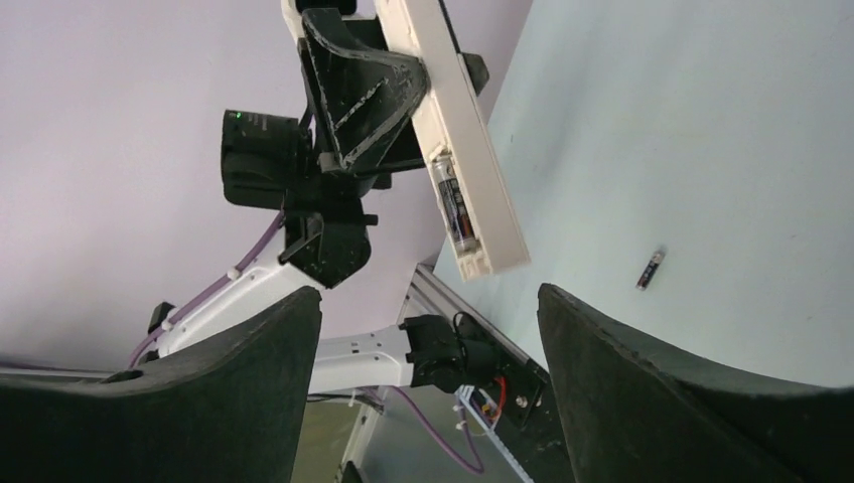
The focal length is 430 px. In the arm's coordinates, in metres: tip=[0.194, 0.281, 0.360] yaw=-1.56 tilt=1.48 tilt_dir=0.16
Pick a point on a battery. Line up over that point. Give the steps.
Battery: pixel (454, 208)
Going straight down, the gripper lands at: (843, 391)
Gap right in the picture: about -0.011 m
Gap up in the picture: about 0.049 m
Picture right, in the arm's axes = (cos(yaw), sin(yaw)) = (cos(-1.56), sin(-1.56)) = (0.011, -1.000)
Picture up, in the arm's axes = (-sin(yaw), cos(yaw)) = (1.000, 0.011)
Move = gap right * picture right + gap up * picture up = -0.011 * (0.011, -1.000) + 0.049 * (1.000, 0.011) = (0.049, 0.012) m
Goal = tip + move = (0.194, 0.281) + (0.049, 0.012) = (0.243, 0.293) m
Length of the move = sqrt(0.049^2 + 0.012^2) = 0.050 m
Lined up before moving (within 0.02 m)? 0.050 >= 0.02, so no
